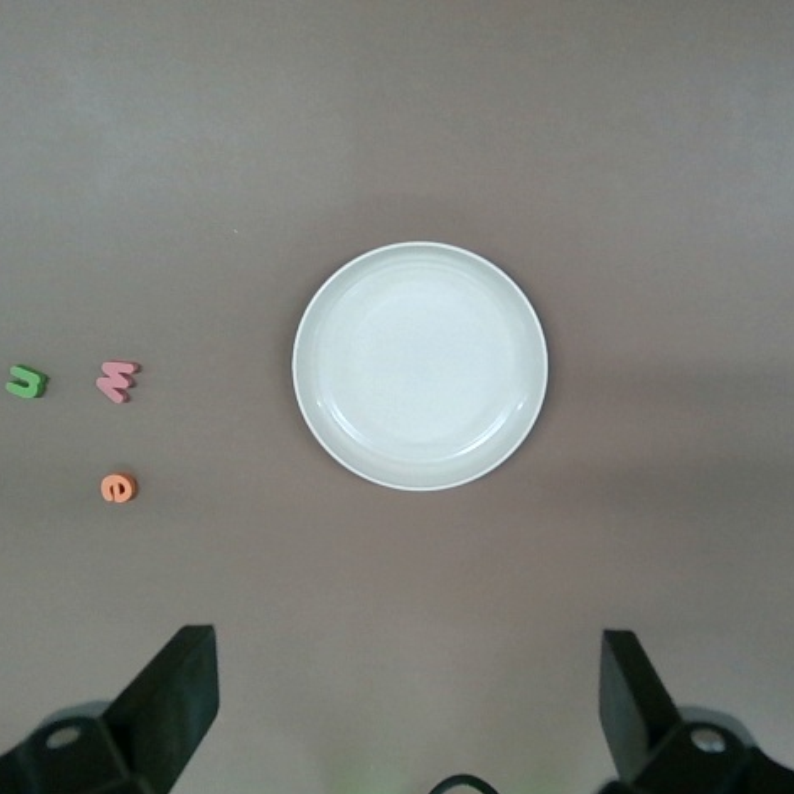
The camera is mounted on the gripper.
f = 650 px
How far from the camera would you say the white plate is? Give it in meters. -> Approx. 0.530m.
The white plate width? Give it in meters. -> Approx. 0.198m.
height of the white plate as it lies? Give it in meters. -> Approx. 0.020m.
